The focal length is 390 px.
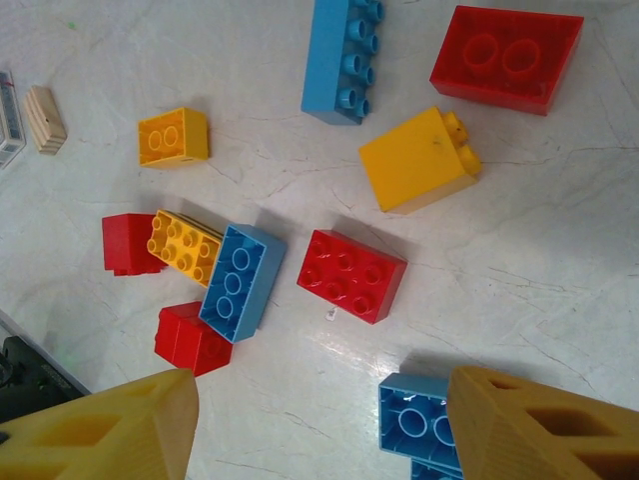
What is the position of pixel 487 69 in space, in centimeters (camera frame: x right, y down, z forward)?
(7.1, -7.0, 15.9)

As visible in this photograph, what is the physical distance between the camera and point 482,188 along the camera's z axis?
18.1 cm

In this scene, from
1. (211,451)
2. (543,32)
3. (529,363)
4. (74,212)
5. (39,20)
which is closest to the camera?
(543,32)

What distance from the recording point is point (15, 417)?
0.33 meters

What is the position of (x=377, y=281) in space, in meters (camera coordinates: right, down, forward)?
(0.030, 0.019, 0.184)

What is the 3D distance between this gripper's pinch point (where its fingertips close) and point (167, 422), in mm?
35

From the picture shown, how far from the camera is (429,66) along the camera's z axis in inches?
7.54

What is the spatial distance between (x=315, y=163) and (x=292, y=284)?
2.86 inches

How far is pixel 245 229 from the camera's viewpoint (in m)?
0.23

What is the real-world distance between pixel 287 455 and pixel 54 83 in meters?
0.39

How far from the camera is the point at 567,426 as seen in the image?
71 millimetres

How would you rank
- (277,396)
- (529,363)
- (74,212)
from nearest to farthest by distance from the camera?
(529,363), (277,396), (74,212)

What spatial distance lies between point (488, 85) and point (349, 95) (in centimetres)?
6.3

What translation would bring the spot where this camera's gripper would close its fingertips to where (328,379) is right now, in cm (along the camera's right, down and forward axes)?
(0.7, 4.4, 13.2)

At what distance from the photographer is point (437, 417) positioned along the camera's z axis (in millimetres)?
172

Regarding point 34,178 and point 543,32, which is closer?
point 543,32

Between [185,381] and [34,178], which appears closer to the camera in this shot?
[185,381]

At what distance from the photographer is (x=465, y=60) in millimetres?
162

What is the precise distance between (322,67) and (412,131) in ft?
0.19

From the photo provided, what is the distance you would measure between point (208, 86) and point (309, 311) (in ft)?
0.55

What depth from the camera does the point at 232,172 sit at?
0.26 m

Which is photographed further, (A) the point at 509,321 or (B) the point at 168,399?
(A) the point at 509,321

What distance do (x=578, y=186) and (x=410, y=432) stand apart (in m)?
0.13

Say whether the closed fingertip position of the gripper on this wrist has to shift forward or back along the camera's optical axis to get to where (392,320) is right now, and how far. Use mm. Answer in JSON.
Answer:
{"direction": "forward", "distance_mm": 112}

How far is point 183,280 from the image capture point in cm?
28.5

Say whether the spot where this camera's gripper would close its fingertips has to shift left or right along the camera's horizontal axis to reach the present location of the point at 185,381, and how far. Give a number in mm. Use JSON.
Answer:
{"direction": "left", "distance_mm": 30}

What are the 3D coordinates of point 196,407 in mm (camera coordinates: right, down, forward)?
(-28, 39, 93)
